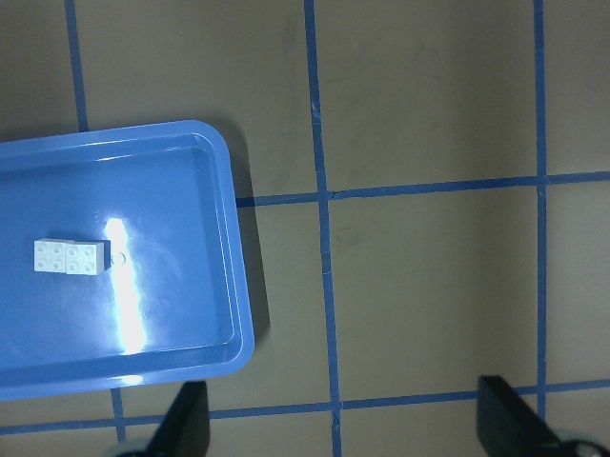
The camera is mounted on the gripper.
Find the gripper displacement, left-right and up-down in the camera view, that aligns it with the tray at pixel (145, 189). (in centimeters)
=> That's 18.6 centimetres left and 6.4 centimetres up.
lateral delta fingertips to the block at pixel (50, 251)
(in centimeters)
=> I'd say 28.1 centimetres left.
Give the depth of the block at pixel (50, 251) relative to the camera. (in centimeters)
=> 46.2 centimetres or so.
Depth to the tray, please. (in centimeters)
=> Roughly 47.4 centimetres from the viewpoint.
